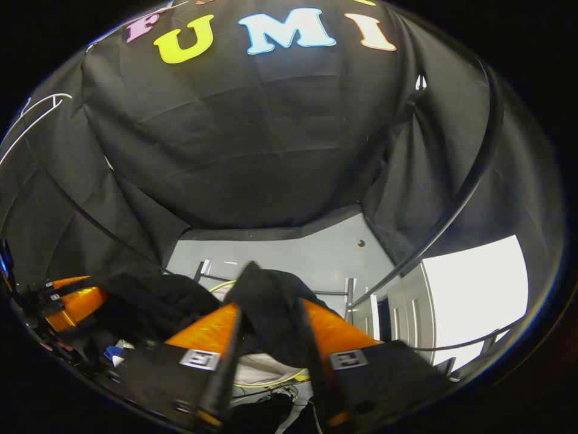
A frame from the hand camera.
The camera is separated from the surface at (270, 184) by thirty-five inches.
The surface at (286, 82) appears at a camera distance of twenty-one inches.
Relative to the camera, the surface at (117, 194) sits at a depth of twenty-four inches.
